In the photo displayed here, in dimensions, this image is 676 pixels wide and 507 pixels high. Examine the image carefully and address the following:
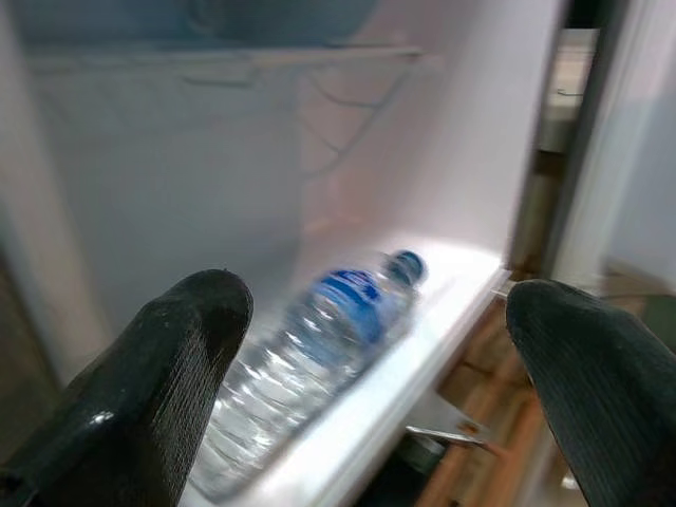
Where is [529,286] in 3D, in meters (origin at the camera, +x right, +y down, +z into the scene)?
(0.042, 0.007, 0.095)

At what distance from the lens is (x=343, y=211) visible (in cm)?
46.8

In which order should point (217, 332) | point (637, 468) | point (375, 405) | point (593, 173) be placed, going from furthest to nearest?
point (593, 173) > point (375, 405) > point (217, 332) > point (637, 468)

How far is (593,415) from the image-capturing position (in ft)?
0.230

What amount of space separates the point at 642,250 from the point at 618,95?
12.5cm

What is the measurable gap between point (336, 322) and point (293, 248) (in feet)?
0.596

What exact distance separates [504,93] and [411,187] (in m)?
0.125

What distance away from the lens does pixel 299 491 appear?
0.683 ft

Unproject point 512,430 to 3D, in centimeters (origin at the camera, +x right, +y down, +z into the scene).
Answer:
(12.0, 12.3, 30.0)

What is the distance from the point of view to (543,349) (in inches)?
3.40

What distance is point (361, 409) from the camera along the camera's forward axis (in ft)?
0.830

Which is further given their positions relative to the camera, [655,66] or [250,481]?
[655,66]

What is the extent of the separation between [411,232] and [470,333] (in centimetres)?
14.4

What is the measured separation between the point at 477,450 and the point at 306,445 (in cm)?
13.0

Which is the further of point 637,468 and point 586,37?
point 586,37

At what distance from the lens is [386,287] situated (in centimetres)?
28.1

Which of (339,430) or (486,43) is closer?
(339,430)

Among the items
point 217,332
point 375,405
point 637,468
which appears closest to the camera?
point 637,468

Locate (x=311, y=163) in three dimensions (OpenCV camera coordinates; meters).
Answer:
(-0.031, -0.092, 0.428)

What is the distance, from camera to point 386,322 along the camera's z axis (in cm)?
26.6

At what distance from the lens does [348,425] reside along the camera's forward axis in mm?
243

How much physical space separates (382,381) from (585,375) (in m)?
0.209

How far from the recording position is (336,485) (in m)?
0.218
